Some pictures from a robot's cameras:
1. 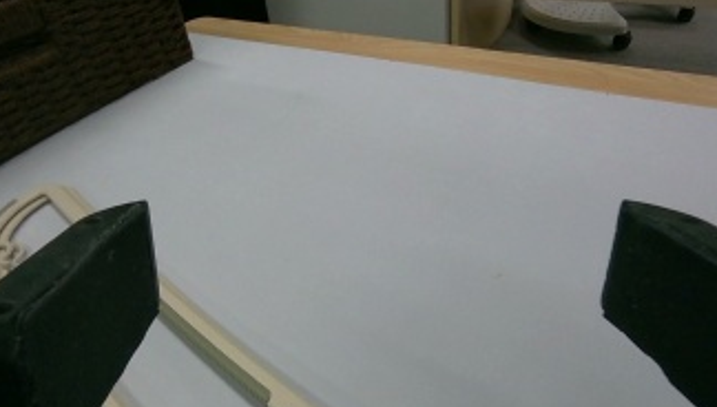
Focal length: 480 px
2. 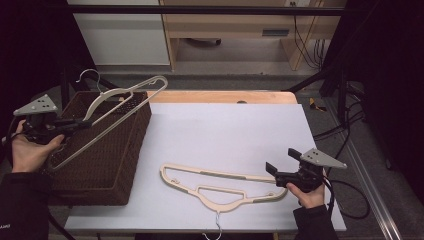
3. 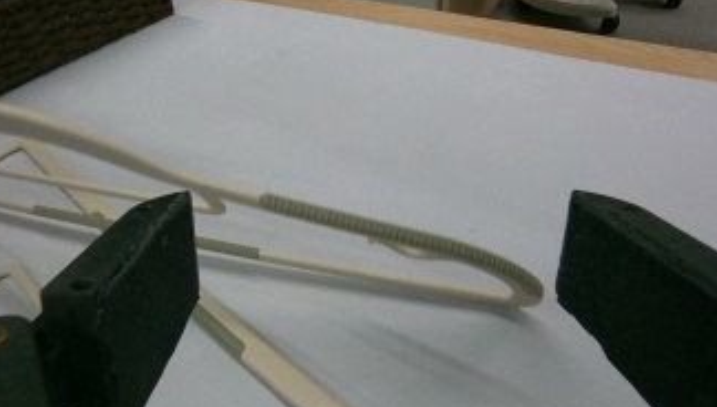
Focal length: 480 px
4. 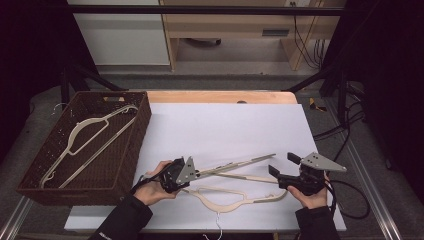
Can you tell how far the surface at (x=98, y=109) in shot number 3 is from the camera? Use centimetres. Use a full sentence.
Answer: Relative to the camera, the surface at (x=98, y=109) in shot number 3 sits at a depth of 38.8 centimetres.
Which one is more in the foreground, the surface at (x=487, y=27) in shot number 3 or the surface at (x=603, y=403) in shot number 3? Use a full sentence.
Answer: When the surface at (x=487, y=27) in shot number 3 and the surface at (x=603, y=403) in shot number 3 are compared by distance to the camera, the closer is the surface at (x=603, y=403) in shot number 3.
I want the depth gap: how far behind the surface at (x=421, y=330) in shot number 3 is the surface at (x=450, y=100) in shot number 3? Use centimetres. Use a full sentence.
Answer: The extra depth of the surface at (x=450, y=100) in shot number 3 over the surface at (x=421, y=330) in shot number 3 is 13.9 centimetres.
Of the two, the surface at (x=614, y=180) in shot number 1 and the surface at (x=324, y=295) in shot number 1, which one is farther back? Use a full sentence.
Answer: Between the surface at (x=614, y=180) in shot number 1 and the surface at (x=324, y=295) in shot number 1, the more distant from the lens is the surface at (x=614, y=180) in shot number 1.
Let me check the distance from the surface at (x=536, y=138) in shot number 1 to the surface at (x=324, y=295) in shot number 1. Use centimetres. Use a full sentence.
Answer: The actual distance between the surface at (x=536, y=138) in shot number 1 and the surface at (x=324, y=295) in shot number 1 is close to 20.2 centimetres.
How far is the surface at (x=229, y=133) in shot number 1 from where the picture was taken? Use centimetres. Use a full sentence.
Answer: The surface at (x=229, y=133) in shot number 1 appears at a camera distance of 41.4 centimetres.
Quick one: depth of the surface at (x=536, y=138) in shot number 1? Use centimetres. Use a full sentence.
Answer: From the look of it, the surface at (x=536, y=138) in shot number 1 is 36.0 centimetres from the camera.
